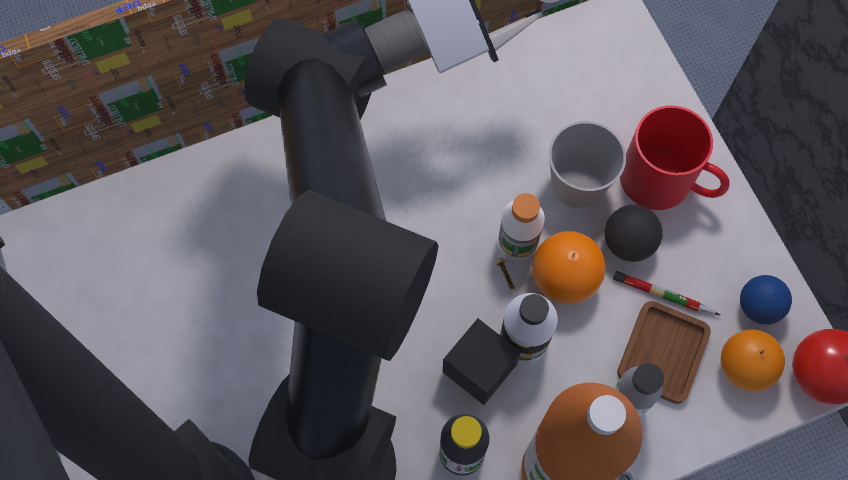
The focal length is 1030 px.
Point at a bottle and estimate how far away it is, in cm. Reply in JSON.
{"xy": [584, 436], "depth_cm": 87.0}
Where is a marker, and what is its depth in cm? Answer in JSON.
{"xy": [662, 293], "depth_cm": 119.6}
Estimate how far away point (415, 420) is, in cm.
115.4
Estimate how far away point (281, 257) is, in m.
0.753
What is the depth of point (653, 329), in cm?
118.8
